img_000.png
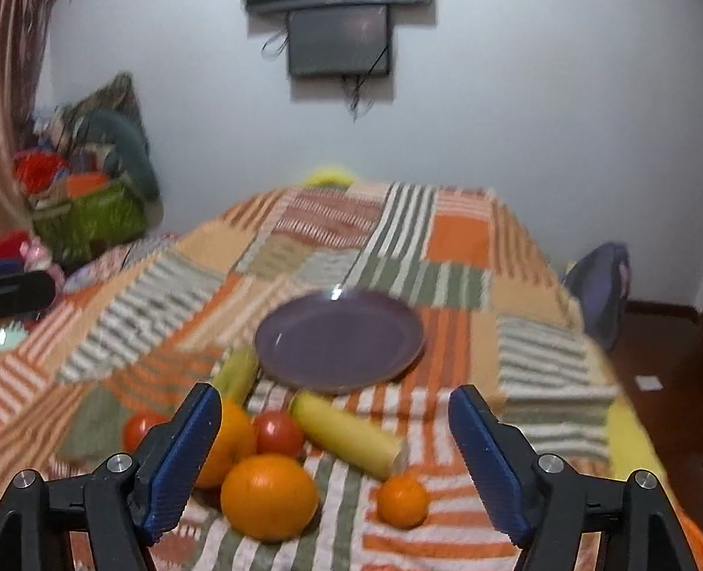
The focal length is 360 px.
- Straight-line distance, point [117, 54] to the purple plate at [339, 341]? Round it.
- approx. 1.9 m
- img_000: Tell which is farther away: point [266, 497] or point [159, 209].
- point [159, 209]
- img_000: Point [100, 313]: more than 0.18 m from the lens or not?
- yes
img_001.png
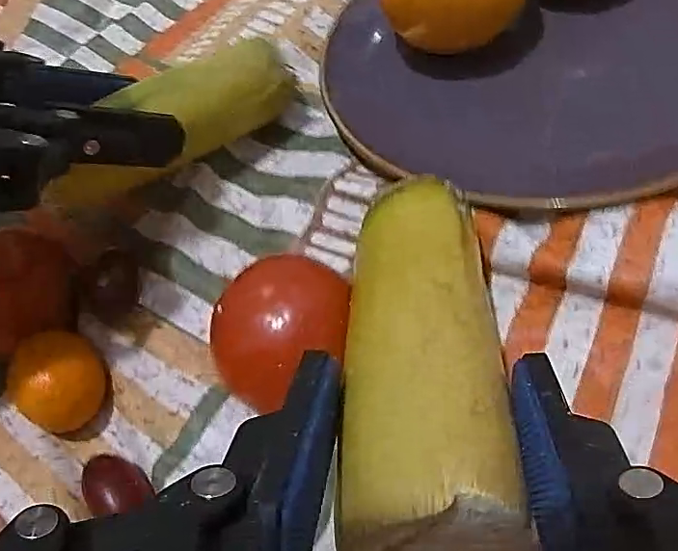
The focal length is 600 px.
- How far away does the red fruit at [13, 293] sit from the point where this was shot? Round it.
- approx. 0.2 m
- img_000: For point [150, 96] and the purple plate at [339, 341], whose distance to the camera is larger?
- point [150, 96]
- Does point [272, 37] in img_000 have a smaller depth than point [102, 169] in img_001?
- no
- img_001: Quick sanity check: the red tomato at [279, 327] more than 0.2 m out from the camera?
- no
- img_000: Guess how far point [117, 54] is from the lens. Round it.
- approx. 1.3 m
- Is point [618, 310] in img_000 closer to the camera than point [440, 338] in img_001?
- no
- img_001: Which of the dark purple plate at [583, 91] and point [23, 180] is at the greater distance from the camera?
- the dark purple plate at [583, 91]
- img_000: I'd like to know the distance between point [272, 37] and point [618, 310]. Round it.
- approx. 1.8 m
